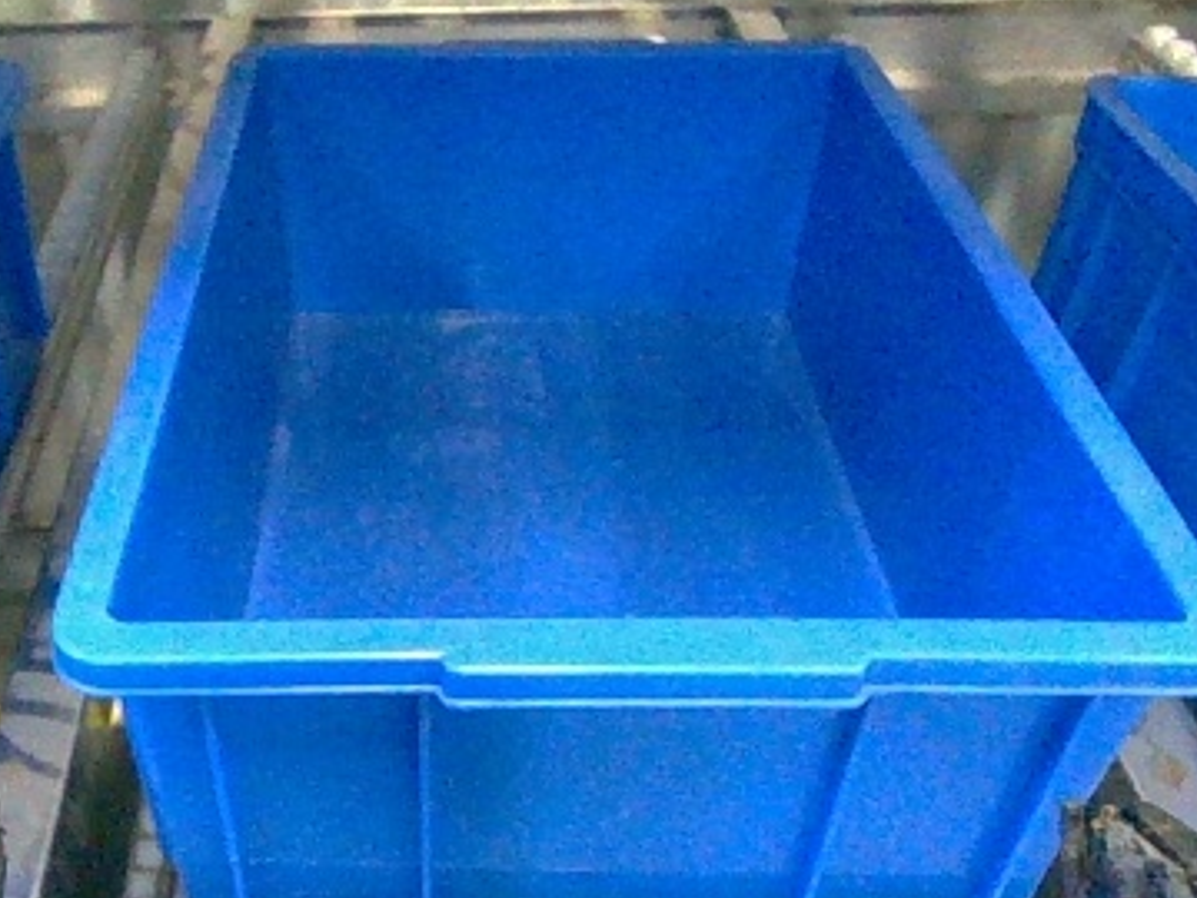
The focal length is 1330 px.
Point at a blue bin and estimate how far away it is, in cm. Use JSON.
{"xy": [620, 523], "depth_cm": 66.9}
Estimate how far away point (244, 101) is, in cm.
70.4
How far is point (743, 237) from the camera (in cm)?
79.8
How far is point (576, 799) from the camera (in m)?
0.424
